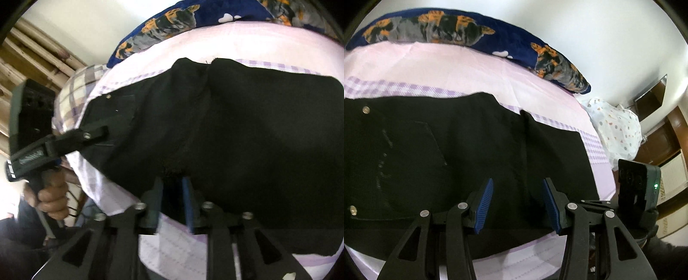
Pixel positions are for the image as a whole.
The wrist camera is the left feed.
In the comparison between the pants at (236, 129) and the plaid cloth at (73, 90), the closer to the camera is the pants.
From the lens, the surface at (168, 101) is about 19.1 cm away.
A straight line from the pants at (236, 129) to the plaid cloth at (73, 90) would be 82.3 cm long.
In the depth comparison of the surface at (143, 145) and the surface at (80, 115), the closer one is the surface at (143, 145).
The front-to-back separation from the surface at (182, 163) back to the surface at (140, 175) is 2.8 cm.
